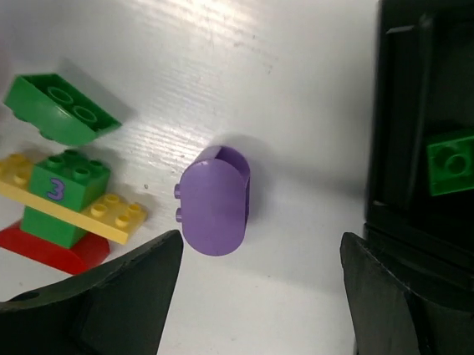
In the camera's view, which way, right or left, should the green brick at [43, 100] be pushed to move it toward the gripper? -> Right
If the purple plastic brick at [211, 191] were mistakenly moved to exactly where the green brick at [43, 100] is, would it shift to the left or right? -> Left
